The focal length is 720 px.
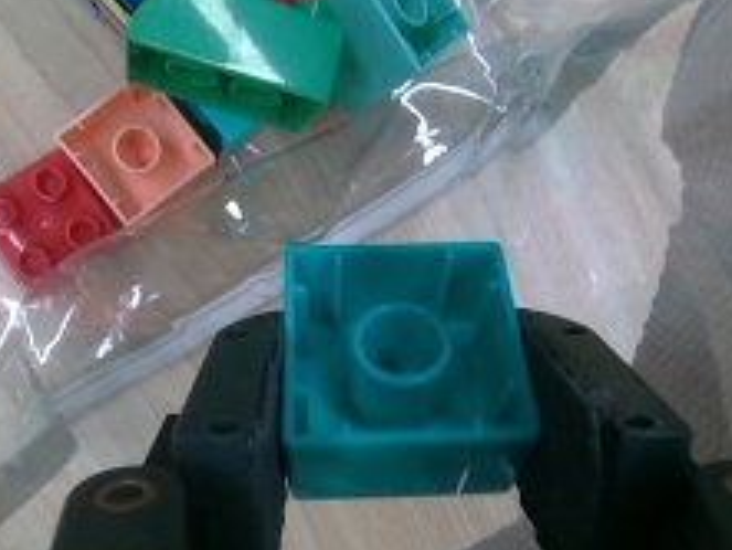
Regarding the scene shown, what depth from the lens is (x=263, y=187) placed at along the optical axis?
0.230 meters

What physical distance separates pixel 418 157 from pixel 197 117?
0.074 m

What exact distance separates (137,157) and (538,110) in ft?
0.425

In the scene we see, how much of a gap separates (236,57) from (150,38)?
0.062 feet

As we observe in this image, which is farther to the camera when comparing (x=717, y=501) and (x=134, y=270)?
(x=134, y=270)

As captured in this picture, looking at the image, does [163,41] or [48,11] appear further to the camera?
[48,11]

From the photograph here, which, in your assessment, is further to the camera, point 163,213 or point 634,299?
point 634,299

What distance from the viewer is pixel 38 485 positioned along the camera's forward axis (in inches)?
8.75

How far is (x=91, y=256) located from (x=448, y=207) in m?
0.115

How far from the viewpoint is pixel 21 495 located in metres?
0.221

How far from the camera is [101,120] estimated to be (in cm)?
19.9

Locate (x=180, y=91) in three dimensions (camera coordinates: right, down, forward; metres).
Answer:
(-0.045, -0.044, 0.173)

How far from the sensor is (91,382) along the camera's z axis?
0.732ft

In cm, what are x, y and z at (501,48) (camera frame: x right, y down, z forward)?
(4.4, -7.3, 24.1)

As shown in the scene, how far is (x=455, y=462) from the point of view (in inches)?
3.61

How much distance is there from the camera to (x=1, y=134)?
214 mm

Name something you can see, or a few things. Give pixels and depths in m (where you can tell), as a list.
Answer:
- teal brick (405, 369)
- green brick (236, 48): 0.163 m

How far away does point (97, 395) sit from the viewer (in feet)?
0.734
